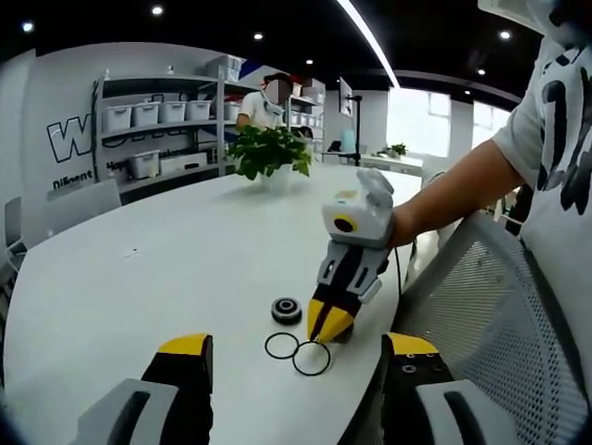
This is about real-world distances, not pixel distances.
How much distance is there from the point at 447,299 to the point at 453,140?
5554 millimetres

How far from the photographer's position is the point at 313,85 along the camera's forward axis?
13.746 feet

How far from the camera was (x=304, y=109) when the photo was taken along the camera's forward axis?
4344 millimetres

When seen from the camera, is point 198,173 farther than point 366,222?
Yes

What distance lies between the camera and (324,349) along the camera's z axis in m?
0.248

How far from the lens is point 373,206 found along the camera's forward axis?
0.228 metres

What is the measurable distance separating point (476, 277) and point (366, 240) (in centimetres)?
15.3

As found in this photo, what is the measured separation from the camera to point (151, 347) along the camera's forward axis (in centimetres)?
22.5

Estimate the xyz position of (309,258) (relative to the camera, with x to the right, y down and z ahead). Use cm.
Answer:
(2.7, 7.5, 46.2)

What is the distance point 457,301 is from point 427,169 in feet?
17.792

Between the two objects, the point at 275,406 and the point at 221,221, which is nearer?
the point at 275,406

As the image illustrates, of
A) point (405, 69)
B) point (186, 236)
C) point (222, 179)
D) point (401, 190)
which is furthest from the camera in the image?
point (405, 69)

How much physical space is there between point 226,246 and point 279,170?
522mm

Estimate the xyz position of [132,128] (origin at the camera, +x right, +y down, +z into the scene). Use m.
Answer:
(-1.524, -0.896, 1.506)

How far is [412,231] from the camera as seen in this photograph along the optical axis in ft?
0.913

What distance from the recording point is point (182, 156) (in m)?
2.341

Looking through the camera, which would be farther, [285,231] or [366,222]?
[285,231]

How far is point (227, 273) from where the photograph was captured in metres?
0.406

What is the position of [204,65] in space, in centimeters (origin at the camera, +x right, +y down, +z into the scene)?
(-136.8, -233.0, 246.4)

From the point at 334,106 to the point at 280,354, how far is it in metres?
6.109

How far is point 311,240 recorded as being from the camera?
21.25 inches

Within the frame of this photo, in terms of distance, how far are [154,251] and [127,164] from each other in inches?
91.82

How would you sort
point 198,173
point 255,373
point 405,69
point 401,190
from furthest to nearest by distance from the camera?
point 405,69, point 198,173, point 401,190, point 255,373
